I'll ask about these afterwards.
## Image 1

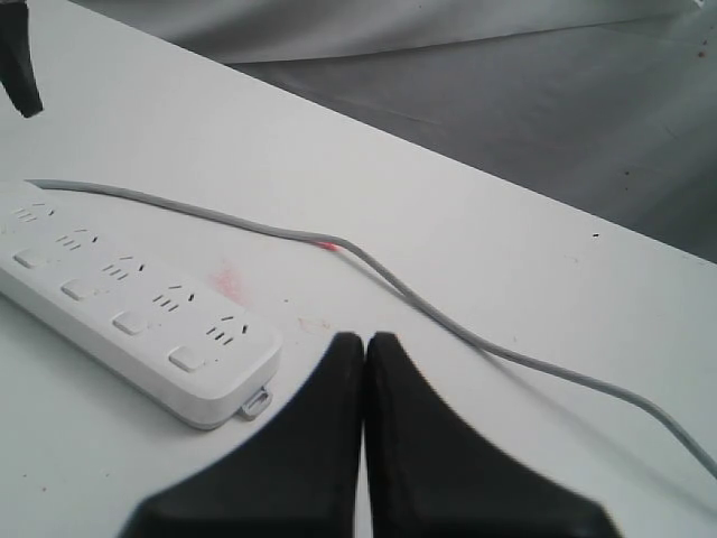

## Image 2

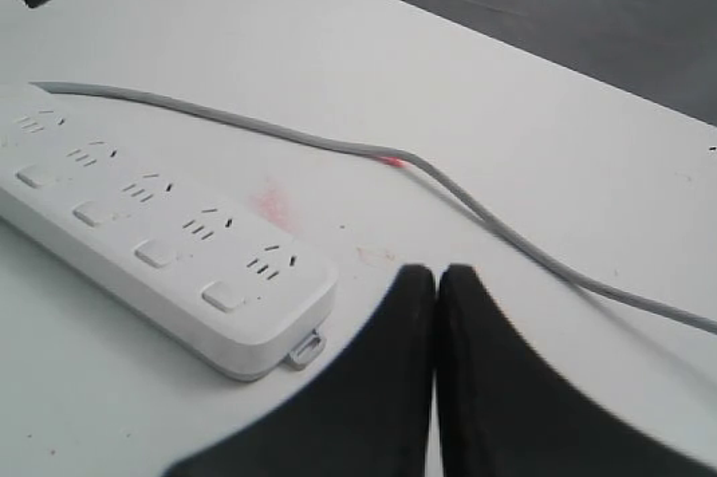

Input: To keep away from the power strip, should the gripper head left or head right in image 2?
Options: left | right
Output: right
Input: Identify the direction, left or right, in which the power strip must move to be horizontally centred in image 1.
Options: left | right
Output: right
